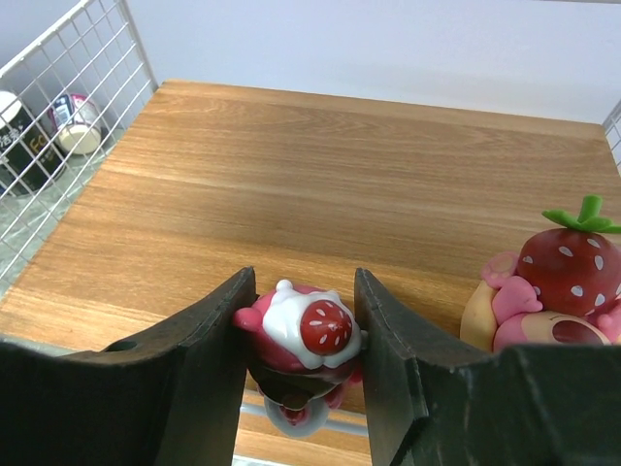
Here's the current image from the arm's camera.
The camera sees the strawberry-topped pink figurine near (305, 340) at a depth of 0.106 metres.
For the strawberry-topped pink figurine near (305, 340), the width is 0.037 metres.
